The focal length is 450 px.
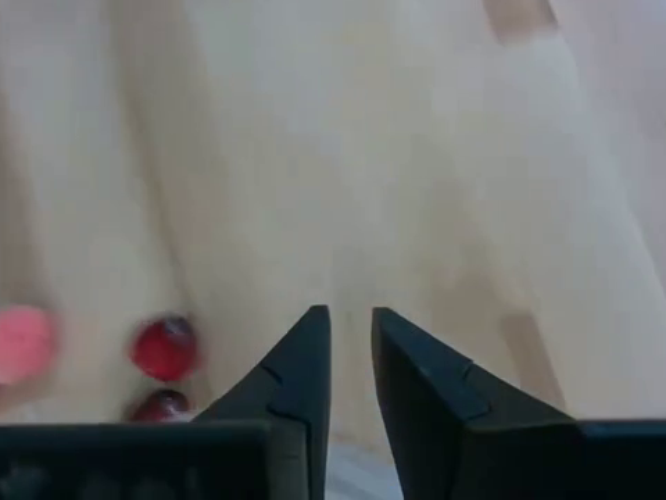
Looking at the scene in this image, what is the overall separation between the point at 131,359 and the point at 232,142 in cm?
11.2

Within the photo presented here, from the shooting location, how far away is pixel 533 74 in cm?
18.4

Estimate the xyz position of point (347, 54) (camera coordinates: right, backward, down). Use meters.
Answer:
(0.006, -0.192, -0.083)

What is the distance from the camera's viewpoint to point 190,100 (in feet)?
0.646

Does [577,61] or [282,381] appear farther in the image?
[577,61]

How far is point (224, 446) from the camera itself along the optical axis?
1.32 inches

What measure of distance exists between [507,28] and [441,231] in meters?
0.089

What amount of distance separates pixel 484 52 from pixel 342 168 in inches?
3.04

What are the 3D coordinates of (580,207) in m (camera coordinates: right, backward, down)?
(0.112, -0.206, -0.019)

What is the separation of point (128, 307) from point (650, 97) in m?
0.241

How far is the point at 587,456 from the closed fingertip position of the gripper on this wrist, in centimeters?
7.3

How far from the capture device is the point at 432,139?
212 millimetres

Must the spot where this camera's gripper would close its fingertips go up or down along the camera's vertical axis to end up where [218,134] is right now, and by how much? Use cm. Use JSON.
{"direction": "up", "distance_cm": 6.9}

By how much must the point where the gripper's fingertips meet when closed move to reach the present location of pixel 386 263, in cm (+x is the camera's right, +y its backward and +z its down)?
(1.7, -10.1, -1.3)

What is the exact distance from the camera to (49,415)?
209 millimetres

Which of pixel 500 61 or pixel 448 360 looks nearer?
pixel 448 360

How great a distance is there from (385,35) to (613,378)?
0.569ft

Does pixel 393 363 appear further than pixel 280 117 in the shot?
No

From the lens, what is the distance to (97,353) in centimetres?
21.1

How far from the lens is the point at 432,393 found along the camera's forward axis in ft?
0.223

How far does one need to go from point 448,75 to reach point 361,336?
4.62 inches

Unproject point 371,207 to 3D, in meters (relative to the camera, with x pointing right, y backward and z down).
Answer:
(0.018, -0.213, -0.020)

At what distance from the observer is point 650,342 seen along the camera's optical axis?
0.192 metres

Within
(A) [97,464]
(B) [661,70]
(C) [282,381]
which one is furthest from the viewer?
(B) [661,70]

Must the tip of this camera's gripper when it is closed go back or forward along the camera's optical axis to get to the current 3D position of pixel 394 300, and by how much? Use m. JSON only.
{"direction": "forward", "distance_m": 0.097}

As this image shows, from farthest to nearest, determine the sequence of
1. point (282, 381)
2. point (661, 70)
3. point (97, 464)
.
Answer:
point (661, 70) → point (282, 381) → point (97, 464)

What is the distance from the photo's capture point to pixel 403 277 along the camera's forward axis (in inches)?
8.20
